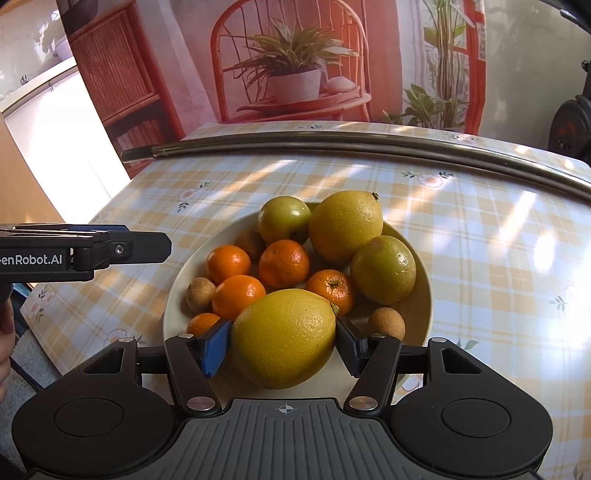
1. depth of the surface at (263, 254)
(in cm) Leave out the unit.
21.2
2. I'd like the distance from the camera to the surface at (286, 126). (in cm) Leave out the unit.
47.7
3. Out of the surface at (475, 319) and the surface at (86, 449), which is closer in?
surface at (86, 449)
4. Between the surface at (259, 171) and the surface at (79, 165), which is at greater depth?
surface at (79, 165)
5. I want to know how far the surface at (113, 241) is from the camera. (in cm) Leave out the unit.
12.4
